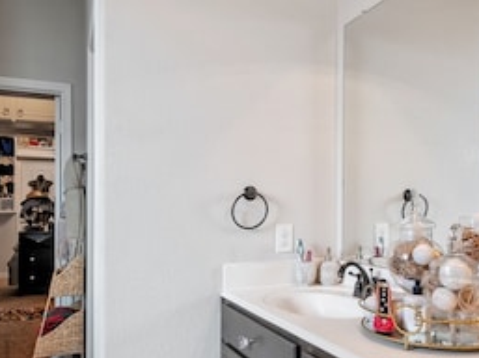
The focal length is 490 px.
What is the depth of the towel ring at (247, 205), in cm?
202.8
